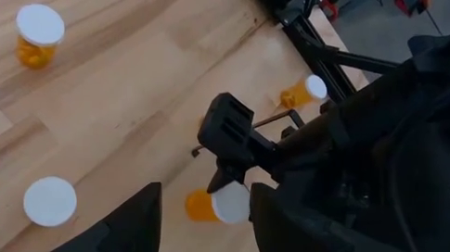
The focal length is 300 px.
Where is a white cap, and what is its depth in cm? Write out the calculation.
Position in the image: (39, 21)
Edges: (17, 25), (64, 25)
Span in the image = 64 - 17 = 47 px
True span ≈ 4.5 cm
Distance = focal length * true span / span in the image = 300 * 4.5 / 47 = 28.7 cm
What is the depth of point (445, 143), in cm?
14.4
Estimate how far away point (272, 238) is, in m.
0.09
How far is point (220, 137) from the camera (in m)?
0.23
